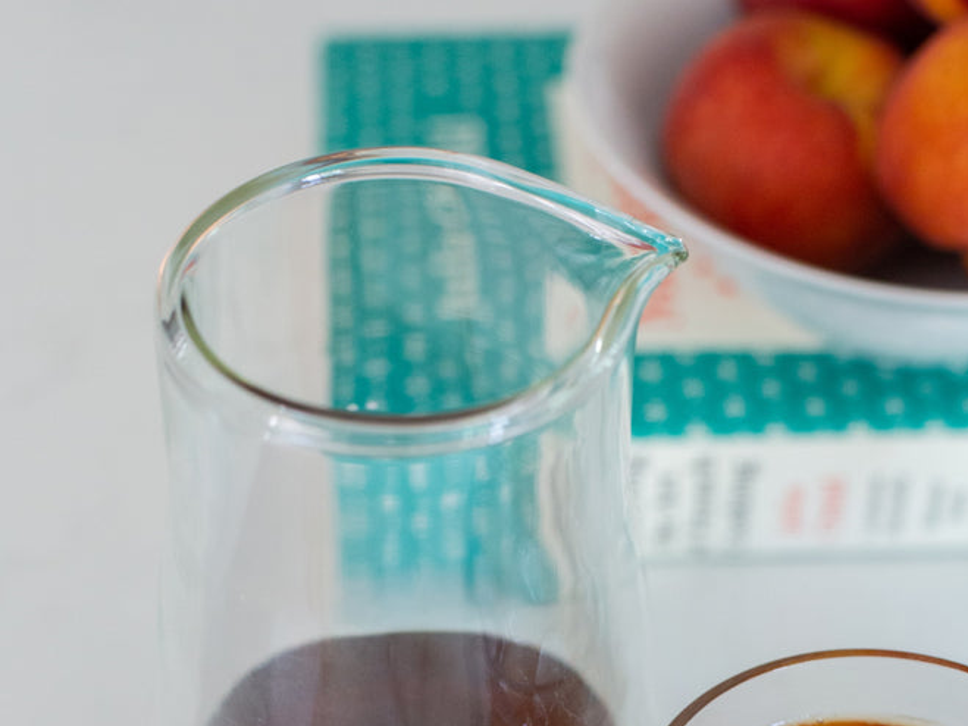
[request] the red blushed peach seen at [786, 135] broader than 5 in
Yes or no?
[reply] No
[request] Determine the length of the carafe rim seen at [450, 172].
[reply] 3.9 in
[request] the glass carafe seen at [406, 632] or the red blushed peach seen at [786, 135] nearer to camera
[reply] The glass carafe
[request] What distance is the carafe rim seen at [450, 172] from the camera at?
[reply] 18.6 in
